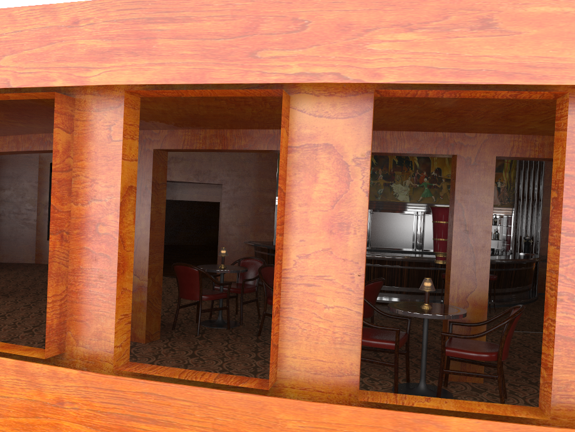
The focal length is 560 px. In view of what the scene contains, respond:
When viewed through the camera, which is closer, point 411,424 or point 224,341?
point 411,424

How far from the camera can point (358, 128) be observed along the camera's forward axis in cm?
273

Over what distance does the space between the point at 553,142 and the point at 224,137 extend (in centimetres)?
304

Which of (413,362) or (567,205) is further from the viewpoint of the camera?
(413,362)

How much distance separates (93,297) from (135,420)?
73cm

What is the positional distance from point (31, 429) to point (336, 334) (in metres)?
1.71

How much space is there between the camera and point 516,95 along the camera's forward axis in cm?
254

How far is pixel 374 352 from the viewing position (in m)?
5.96

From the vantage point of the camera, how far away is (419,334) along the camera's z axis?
7.00 m

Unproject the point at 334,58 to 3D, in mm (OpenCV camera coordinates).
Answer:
(213, -716, 2535)

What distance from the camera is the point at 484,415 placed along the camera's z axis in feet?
8.68

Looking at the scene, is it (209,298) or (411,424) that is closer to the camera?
(411,424)

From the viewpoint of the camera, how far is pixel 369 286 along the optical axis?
18.8 feet

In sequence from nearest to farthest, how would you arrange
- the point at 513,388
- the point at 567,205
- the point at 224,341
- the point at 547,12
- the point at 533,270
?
1. the point at 547,12
2. the point at 567,205
3. the point at 513,388
4. the point at 224,341
5. the point at 533,270

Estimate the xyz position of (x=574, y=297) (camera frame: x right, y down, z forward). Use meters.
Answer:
(1.33, 0.38, 2.59)

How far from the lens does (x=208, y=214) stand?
27.5 metres

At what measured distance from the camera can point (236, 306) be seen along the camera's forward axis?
7632 mm

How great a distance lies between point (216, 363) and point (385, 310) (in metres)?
6.31

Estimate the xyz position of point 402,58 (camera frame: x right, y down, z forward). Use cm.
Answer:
(51, -70, 249)

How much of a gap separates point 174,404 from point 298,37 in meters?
1.85

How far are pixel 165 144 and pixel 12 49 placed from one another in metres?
2.79

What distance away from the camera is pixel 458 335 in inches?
171

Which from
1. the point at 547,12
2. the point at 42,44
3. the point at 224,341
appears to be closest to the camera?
the point at 547,12
